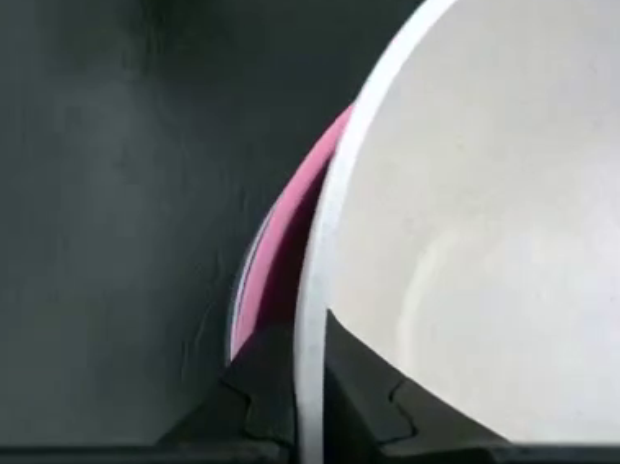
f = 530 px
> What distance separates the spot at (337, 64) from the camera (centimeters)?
22.5 centimeters
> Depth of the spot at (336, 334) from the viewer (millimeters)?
92 millimeters
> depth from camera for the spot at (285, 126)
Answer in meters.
0.220 meters
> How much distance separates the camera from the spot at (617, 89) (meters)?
0.136 meters
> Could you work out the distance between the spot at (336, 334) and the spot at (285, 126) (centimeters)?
14.2 centimeters
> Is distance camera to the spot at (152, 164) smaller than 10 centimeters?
no
